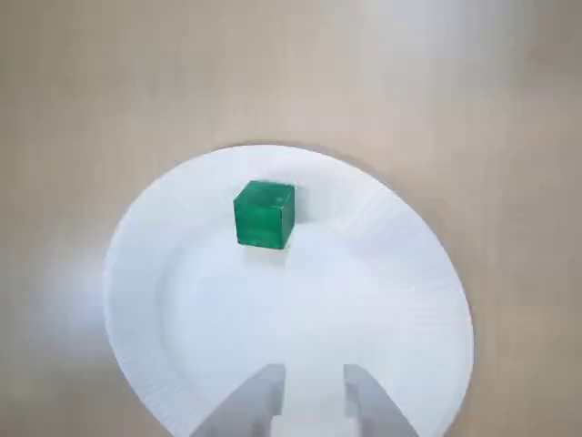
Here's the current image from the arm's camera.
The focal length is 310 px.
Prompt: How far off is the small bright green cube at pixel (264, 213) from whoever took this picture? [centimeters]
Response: 12.7 centimeters, roughly.

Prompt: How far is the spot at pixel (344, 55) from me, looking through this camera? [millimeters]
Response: It's about 131 millimeters away.

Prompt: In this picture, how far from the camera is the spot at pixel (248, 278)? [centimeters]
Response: I'd estimate 16.7 centimeters.

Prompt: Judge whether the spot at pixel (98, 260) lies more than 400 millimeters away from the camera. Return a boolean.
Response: false

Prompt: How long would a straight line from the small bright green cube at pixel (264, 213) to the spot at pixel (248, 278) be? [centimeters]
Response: About 5.1 centimeters apart.

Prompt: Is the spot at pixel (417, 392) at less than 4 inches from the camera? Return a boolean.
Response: false

